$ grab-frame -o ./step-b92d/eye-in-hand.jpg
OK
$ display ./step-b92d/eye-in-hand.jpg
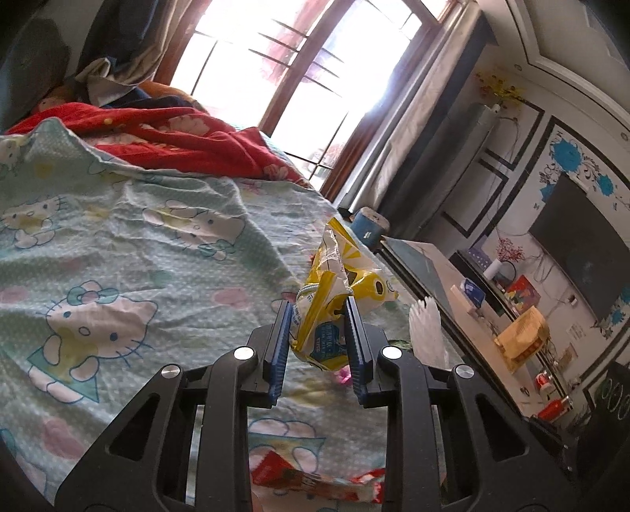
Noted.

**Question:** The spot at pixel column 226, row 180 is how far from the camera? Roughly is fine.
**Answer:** 15 inches

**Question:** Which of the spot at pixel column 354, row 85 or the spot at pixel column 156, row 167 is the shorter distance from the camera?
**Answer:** the spot at pixel column 156, row 167

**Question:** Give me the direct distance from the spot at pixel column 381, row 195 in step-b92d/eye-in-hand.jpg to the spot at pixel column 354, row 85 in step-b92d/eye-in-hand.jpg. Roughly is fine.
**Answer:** 38 inches

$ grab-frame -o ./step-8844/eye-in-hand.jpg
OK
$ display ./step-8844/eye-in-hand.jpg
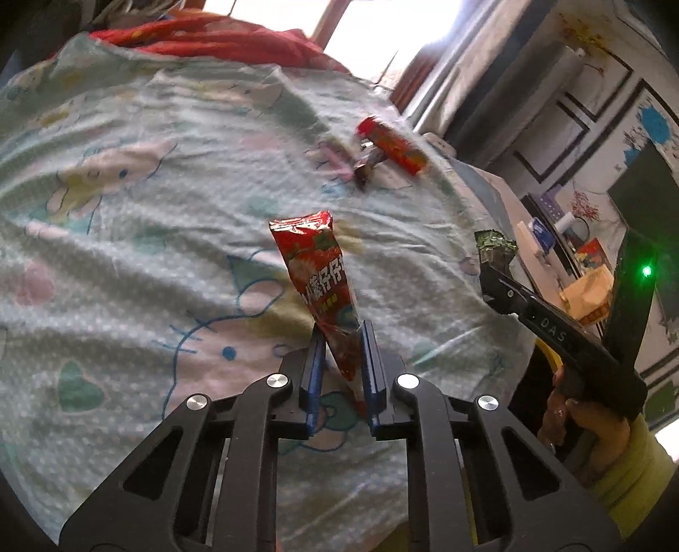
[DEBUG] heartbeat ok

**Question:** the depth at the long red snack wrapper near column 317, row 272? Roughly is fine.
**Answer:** 3 inches

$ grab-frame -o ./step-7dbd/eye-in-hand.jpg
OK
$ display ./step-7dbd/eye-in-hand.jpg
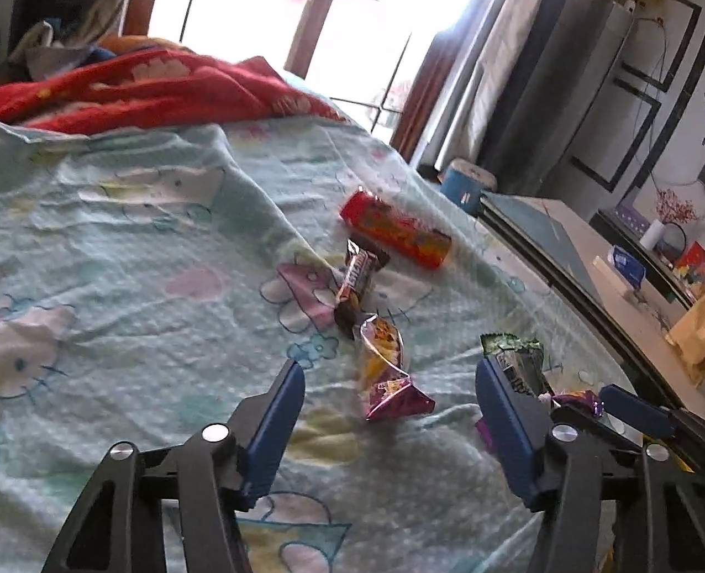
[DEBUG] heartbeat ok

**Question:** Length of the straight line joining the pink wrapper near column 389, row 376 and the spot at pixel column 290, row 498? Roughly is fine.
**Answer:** 3 inches

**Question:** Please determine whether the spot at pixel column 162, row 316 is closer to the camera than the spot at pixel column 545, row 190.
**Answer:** yep

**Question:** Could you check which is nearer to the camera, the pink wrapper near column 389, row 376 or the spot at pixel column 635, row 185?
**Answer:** the pink wrapper near column 389, row 376

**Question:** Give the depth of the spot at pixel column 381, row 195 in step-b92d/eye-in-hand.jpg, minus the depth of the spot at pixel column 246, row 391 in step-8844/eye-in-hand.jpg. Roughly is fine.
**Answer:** 76 inches

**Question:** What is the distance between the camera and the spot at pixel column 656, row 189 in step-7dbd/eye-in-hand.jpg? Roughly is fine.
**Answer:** 58 inches

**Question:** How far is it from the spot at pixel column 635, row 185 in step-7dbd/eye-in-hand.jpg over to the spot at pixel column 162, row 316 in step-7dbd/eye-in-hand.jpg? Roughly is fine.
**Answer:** 101 inches

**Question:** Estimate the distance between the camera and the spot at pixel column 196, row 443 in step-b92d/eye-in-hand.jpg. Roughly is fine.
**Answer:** 4 inches

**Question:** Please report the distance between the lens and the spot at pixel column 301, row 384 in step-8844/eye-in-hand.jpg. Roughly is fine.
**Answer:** 3 inches

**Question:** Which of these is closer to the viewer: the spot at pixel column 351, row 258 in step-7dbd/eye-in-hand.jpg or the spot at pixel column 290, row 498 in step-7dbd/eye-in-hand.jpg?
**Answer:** the spot at pixel column 290, row 498 in step-7dbd/eye-in-hand.jpg

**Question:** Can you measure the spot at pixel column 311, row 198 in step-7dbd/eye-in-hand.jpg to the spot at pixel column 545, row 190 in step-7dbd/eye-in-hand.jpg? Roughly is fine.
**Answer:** 92 inches

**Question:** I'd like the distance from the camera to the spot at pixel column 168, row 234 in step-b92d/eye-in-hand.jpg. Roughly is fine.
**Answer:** 9 inches

